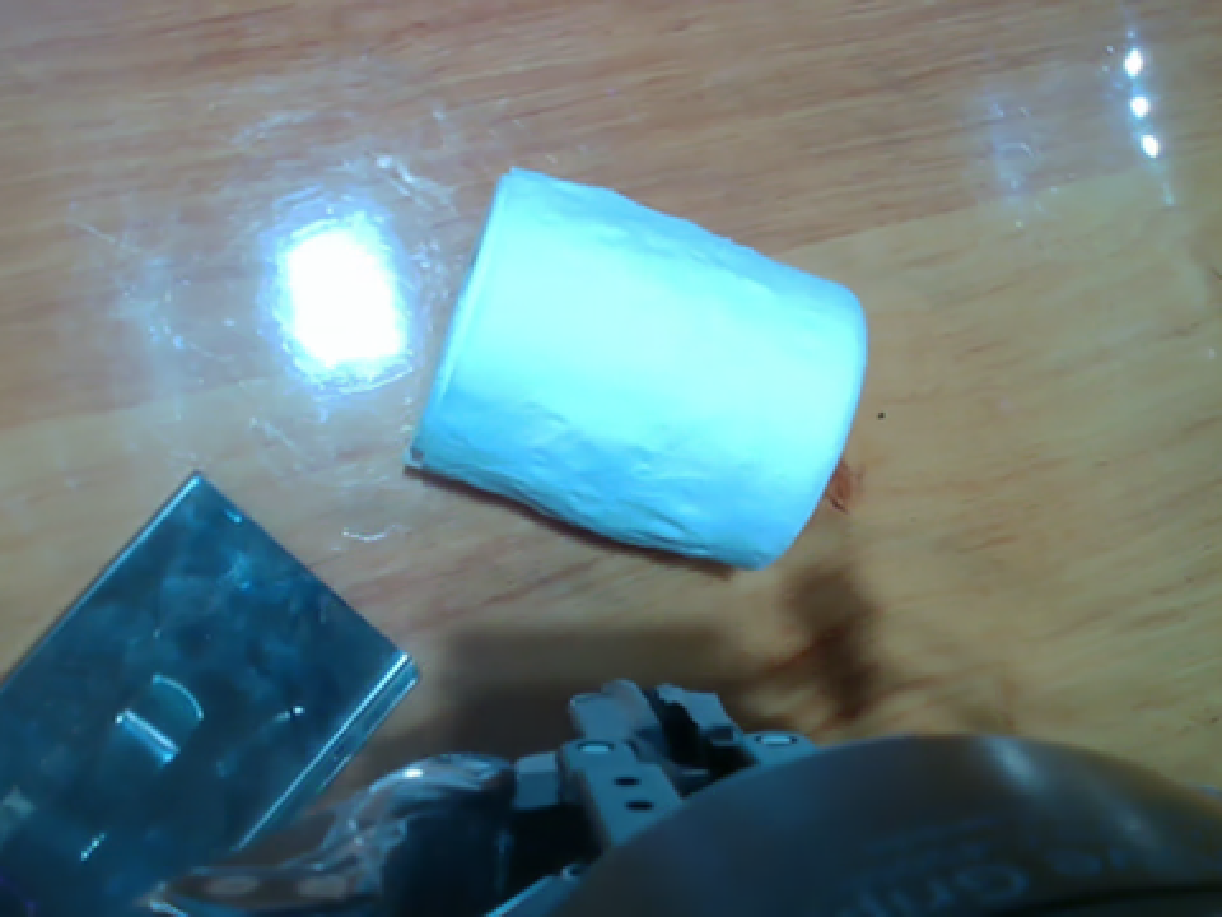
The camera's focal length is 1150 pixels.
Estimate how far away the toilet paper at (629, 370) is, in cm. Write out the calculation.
Real size ≈ 11.0 cm
Edges: (456, 311), (844, 443)
Apparent size = sqrt((844 - 456)^2 + (443 - 311)^2) = 410 px
Depth = focal length * real size / apparent size = 1150 * 11.0 / 410 = 30.9 cm
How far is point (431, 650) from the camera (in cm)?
39.2
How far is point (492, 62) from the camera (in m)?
0.391
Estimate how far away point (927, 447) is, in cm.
40.0
